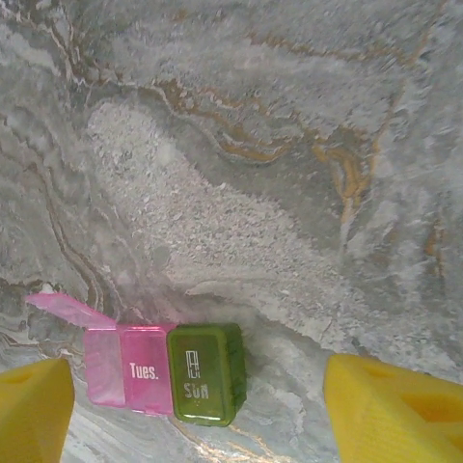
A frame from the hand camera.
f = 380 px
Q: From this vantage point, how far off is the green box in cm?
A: 15.8 cm
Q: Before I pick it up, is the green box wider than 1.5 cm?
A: Yes
